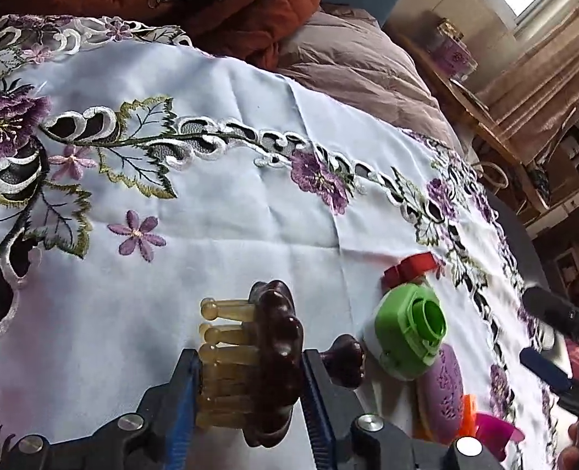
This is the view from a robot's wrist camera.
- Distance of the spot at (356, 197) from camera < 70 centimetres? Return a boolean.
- true
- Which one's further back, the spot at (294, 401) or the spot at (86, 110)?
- It's the spot at (86, 110).
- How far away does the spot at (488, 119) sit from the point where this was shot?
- The depth is 99.8 centimetres.
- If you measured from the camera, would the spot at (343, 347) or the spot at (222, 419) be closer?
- The spot at (222, 419), by the look of it.
